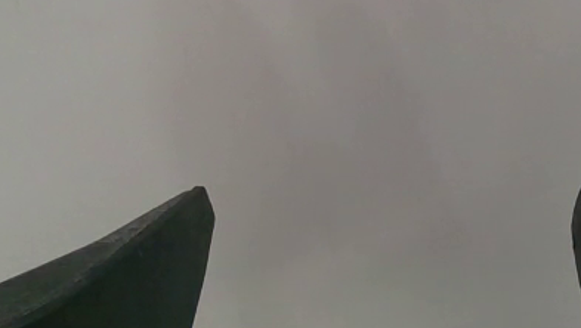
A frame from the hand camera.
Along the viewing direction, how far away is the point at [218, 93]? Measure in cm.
27.1 cm.

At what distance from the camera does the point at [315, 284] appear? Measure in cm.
23.0 cm.

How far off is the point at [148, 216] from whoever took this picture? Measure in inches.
5.3 in.

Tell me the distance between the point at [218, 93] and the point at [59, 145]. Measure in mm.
69 mm.

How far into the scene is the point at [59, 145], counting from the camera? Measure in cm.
28.2 cm.

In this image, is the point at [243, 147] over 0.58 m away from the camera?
No.

